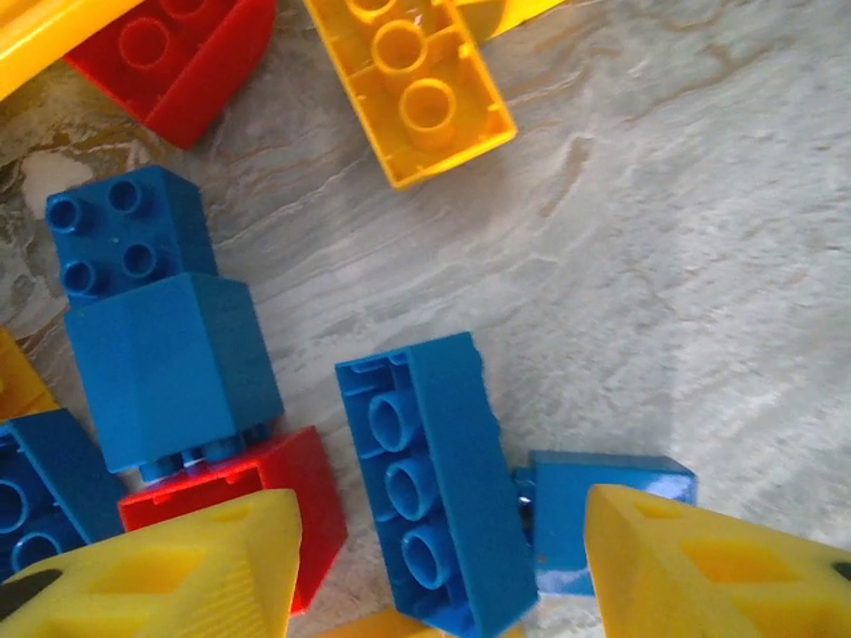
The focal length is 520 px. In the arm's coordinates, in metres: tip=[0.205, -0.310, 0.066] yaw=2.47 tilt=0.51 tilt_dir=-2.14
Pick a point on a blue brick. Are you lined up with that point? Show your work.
Blue brick: at (423, 424)
Going straight down, the gripper lands at: (443, 493)
Offset right in the image ≈ -0.005 m
Offset up in the image ≈ 0.013 m
Image right, in the arm's axes = (cos(yaw), sin(yaw)) = (cos(2.47), sin(2.47)) = (-0.783, 0.622)
Image up, in the arm's axes = (-sin(yaw), cos(yaw)) = (-0.622, -0.783)
Move = offset right · image right + offset up · image up = -0.005 · (-0.783, 0.622) + 0.013 · (-0.622, -0.783) = (-0.004, -0.013) m
Target = tip + move = (0.205, -0.310) + (-0.004, -0.013) = (0.201, -0.323) m
Length of the move = √((-0.004)² + (-0.013)²) = 0.014 m
Lined up (within 0.02 m)? 0.014 < 0.02, so yes
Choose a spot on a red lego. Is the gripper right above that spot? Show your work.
Red lego: at (173, 59)
Going straight down, the gripper lands at: (443, 493)
Offset right in the image ≈ -0.067 m
Offset up in the image ≈ 0.102 m
Image right, in the arm's axes = (cos(yaw), sin(yaw)) = (cos(2.47), sin(2.47)) = (-0.783, 0.622)
Image up, in the arm's axes = (-sin(yaw), cos(yaw)) = (-0.622, -0.783)
Move = offset right · image right + offset up · image up = -0.067 · (-0.783, 0.622) + 0.102 · (-0.622, -0.783) = (-0.011, -0.122) m
Target = tip + move = (0.205, -0.310) + (-0.011, -0.122) = (0.194, -0.432) m
Length of the move = √((-0.011)² + (-0.122)²) = 0.122 m
Lined up (within 0.02 m)? 0.122 ≥ 0.02, so no
